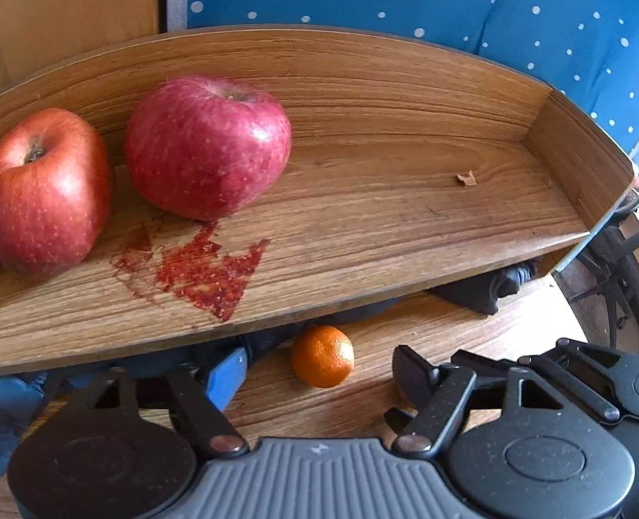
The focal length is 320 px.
<question>Depth reading at the spot at pixel (484,211)?</question>
<answer>0.173 m.</answer>
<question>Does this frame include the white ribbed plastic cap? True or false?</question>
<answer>False.</answer>
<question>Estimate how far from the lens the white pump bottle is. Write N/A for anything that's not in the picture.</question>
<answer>N/A</answer>
<question>is there a small orange here
True or false?</question>
<answer>True.</answer>
